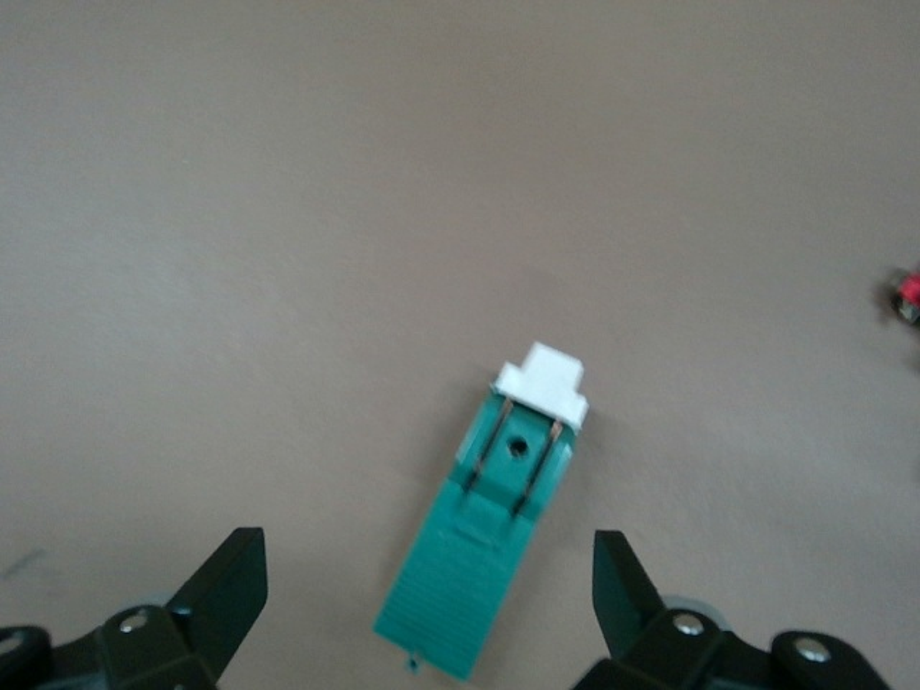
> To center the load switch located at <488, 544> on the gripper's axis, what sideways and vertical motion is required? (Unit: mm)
Move 20 mm right and 22 mm down.
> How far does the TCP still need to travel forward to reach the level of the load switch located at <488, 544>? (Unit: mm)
Roughly 62 mm ahead of the tips.
